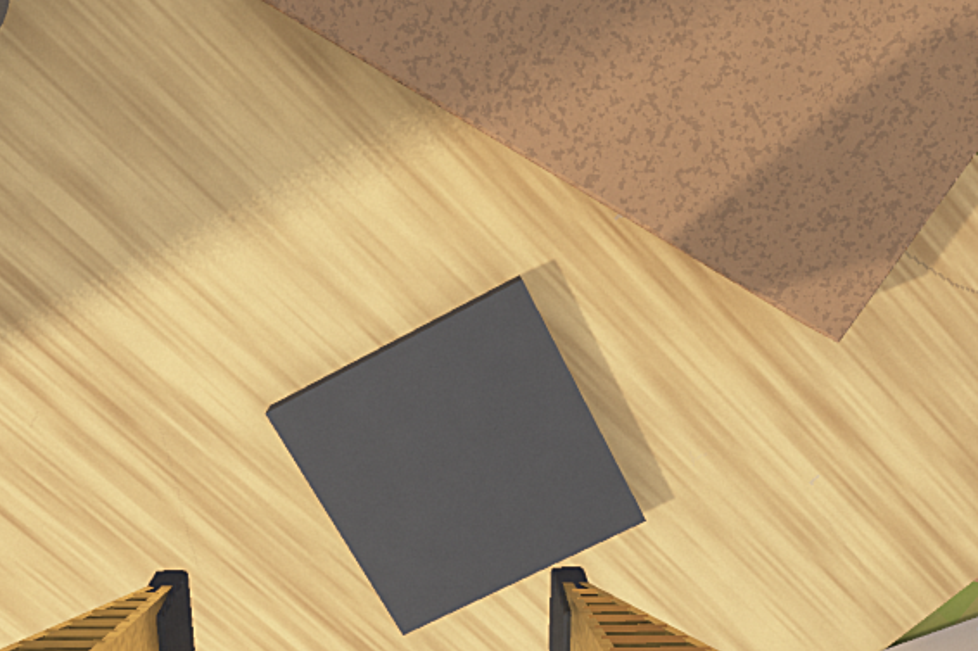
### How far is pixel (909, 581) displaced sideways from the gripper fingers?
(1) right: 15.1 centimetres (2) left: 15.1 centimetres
1

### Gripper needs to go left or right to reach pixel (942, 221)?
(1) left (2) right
2

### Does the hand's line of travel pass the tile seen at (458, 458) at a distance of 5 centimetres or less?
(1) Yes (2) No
1

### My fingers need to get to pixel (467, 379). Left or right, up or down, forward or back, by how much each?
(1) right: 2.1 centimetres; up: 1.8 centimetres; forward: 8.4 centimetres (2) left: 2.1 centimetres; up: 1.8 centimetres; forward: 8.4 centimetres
1

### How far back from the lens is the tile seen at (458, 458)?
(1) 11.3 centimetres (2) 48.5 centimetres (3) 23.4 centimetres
3

